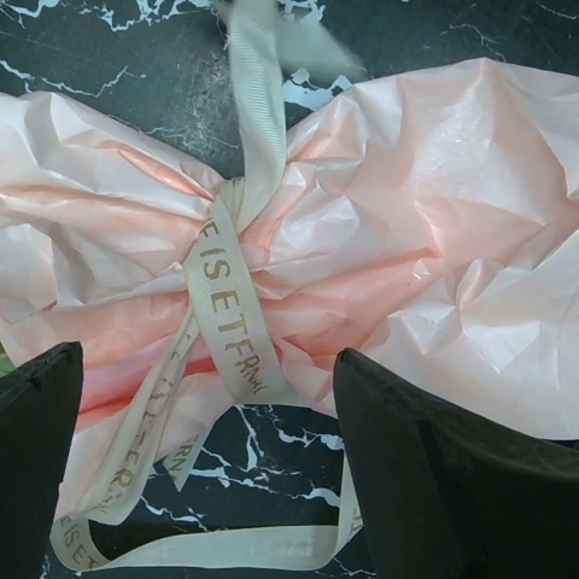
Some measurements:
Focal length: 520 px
[request] During a right-to-left gripper sweep in the camera's view, is the ribbon near x=303, y=42 reached before or after the gripper's present spot?
[reply] Before
[request] Would the right arm have the shorter reach to the pink paper near x=438, y=241, if arms stood at the photo's left and right edges?
[reply] Yes
